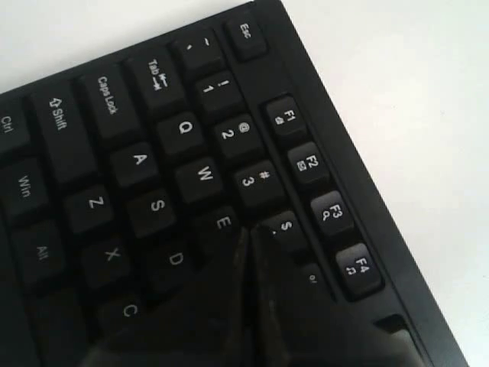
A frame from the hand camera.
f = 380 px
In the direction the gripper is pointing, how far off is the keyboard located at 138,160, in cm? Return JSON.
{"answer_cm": 2.5}
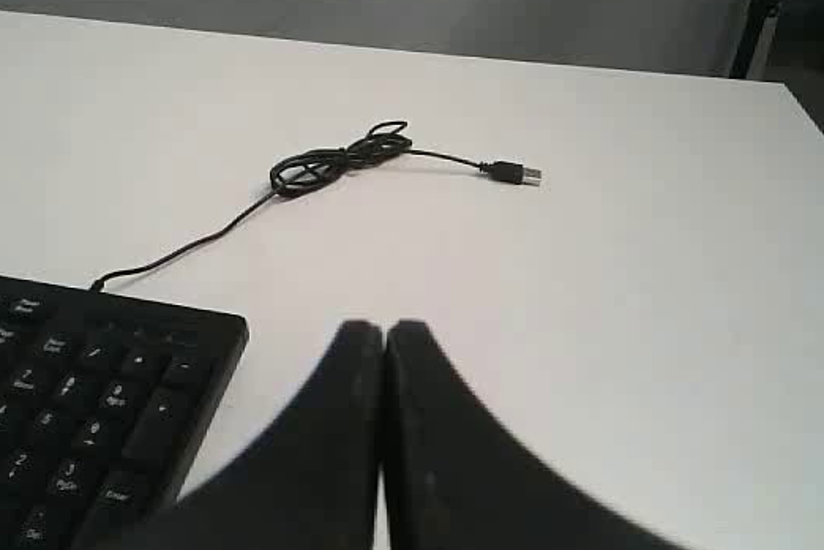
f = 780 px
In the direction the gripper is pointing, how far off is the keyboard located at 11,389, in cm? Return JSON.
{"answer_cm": 15.9}
